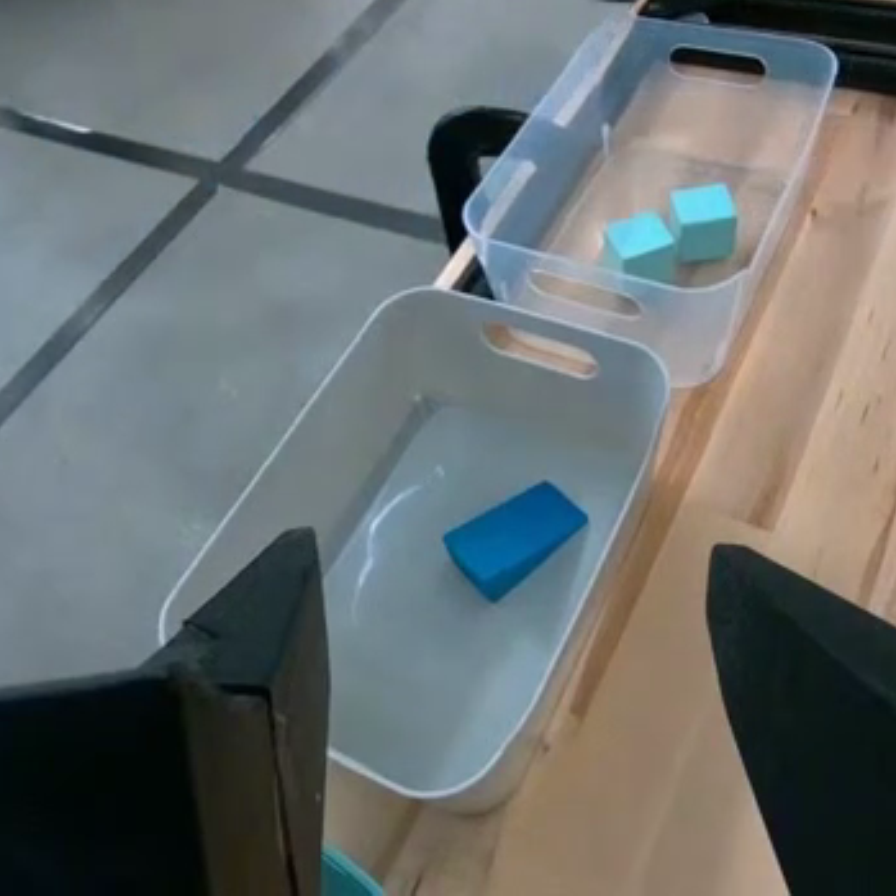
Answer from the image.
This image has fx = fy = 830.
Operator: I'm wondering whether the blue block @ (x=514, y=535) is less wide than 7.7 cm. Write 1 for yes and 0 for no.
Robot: 1
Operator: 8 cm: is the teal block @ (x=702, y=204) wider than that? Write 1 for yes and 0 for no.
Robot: 0
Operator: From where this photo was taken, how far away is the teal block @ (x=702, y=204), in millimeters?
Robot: Close to 453 mm.
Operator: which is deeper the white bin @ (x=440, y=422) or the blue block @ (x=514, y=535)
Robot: The white bin, I'd say.
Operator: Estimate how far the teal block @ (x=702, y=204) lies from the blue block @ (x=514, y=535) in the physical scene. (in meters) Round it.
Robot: Approximately 0.22 m.
